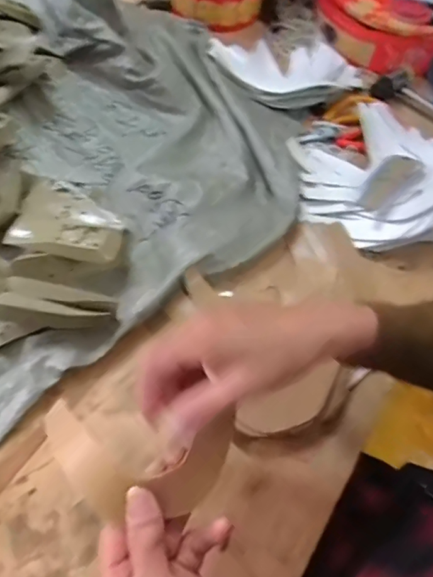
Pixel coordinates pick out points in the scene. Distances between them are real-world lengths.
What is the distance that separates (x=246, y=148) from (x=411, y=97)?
0.281m

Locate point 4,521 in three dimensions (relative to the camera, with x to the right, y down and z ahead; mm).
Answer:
(-170, 186, 402)

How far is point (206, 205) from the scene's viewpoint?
523 millimetres

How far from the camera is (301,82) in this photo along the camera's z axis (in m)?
0.675

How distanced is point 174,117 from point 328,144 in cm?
20.9

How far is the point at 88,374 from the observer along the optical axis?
0.454 m

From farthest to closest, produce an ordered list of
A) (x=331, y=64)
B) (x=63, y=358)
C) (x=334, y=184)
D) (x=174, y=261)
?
1. (x=331, y=64)
2. (x=334, y=184)
3. (x=174, y=261)
4. (x=63, y=358)

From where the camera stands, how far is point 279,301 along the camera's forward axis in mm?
511

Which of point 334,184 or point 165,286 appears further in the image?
point 334,184

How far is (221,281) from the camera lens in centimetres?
50.7

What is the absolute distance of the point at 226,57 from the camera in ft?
2.188

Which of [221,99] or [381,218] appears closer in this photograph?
[381,218]

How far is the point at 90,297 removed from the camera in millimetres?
446

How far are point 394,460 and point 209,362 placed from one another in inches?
40.10

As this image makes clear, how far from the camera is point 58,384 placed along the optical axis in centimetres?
44.6

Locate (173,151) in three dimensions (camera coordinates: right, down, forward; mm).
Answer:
(-55, -175, 601)

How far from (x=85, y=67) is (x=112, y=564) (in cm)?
60.6

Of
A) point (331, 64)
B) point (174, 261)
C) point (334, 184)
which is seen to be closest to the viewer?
point (174, 261)

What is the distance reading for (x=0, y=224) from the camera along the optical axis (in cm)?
49.5

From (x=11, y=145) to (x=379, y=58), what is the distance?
1.803 feet

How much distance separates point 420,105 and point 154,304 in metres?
0.491

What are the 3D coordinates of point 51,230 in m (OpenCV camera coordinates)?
(-0.166, -0.059, 0.479)

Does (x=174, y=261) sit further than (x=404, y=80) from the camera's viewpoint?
No
